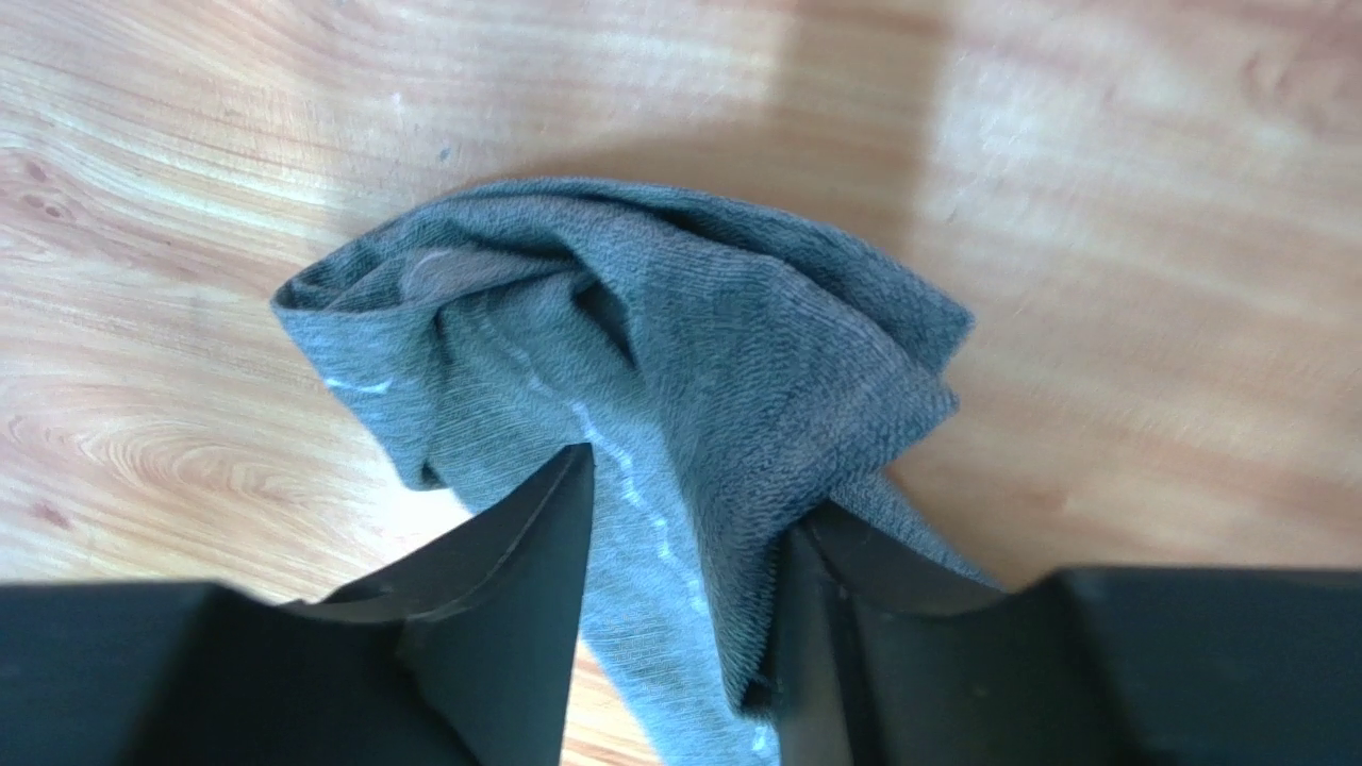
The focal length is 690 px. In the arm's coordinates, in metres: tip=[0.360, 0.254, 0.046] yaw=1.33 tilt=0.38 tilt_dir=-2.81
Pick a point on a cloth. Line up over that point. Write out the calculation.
Cloth: pixel (664, 322)
Going straight down, the gripper lands at: (695, 387)
Offset right in the image ≈ -0.002 m
Offset up in the image ≈ 0.032 m
Image right, in the arm's axes = (cos(yaw), sin(yaw)) = (cos(1.33), sin(1.33)) = (0.238, 0.971)
Image up, in the arm's axes = (-sin(yaw), cos(yaw)) = (-0.971, 0.238)
Move = offset right × image right + offset up × image up = -0.002 × (0.238, 0.971) + 0.032 × (-0.971, 0.238) = (-0.032, 0.006) m
Target = tip + move = (0.360, 0.254) + (-0.032, 0.006) = (0.328, 0.260) m
Distance to move = √((-0.032)² + 0.006²) = 0.033 m
Lined up before moving (within 0.02 m)? 0.033 ≥ 0.02, so no
